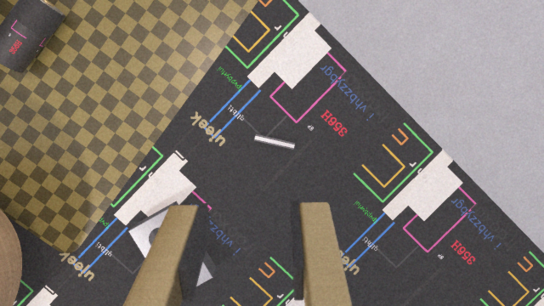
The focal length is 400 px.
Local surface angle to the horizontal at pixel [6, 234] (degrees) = 74
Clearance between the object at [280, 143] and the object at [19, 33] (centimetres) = 19
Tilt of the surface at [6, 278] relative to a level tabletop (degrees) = 85
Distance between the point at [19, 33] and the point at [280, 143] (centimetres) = 23
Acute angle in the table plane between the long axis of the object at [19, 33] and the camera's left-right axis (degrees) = 51
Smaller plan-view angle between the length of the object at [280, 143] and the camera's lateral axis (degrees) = 13
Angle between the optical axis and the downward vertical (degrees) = 6
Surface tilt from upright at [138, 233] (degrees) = 89
